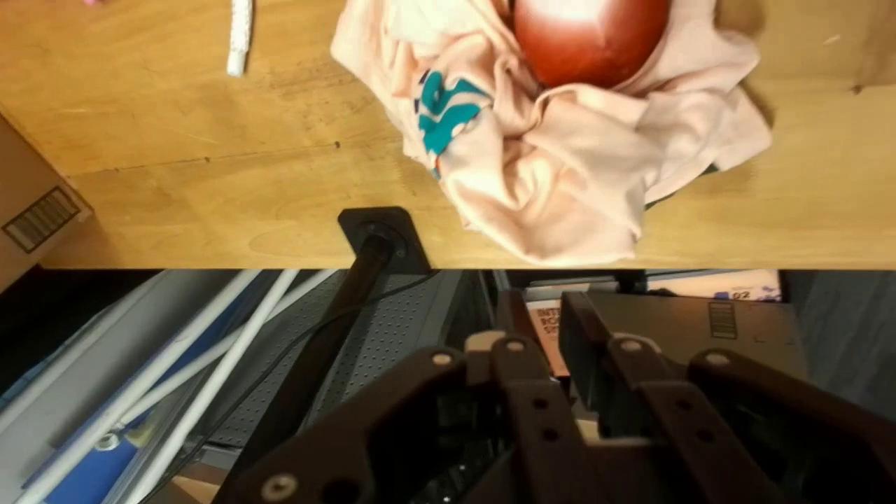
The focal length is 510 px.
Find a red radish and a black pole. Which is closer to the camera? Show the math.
Red radish: pixel (595, 42), depth: about 26.3 cm
Black pole: pixel (381, 241), depth: about 48.9 cm
Compare the depths: 26.3 < 48.9
Closer to the camera: red radish
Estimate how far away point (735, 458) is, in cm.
8.1
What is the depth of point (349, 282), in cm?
45.5
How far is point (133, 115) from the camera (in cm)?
49.1
